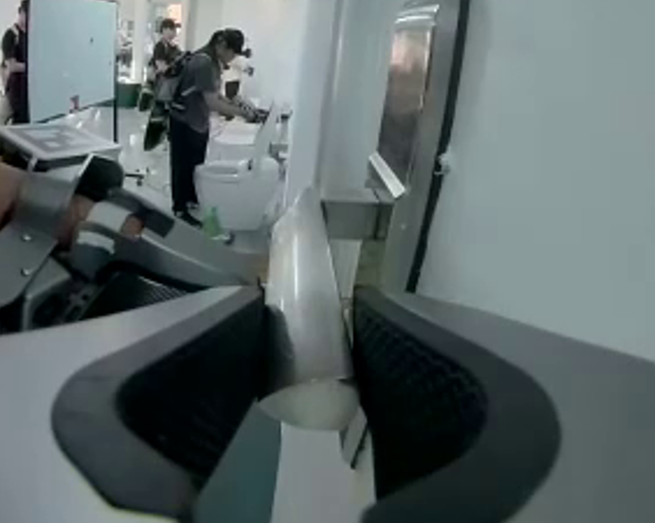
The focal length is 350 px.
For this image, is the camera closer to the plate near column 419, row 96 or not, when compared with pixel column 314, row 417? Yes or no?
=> No.
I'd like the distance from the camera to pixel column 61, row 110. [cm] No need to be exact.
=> 188 cm or so.
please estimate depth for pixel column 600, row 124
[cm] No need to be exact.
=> Pixel column 600, row 124 sits about 7 cm away.
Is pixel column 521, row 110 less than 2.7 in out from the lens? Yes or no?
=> No.
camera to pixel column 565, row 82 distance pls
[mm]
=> It's roughly 75 mm from the lens.
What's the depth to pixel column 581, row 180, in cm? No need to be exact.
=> The depth is 8 cm.
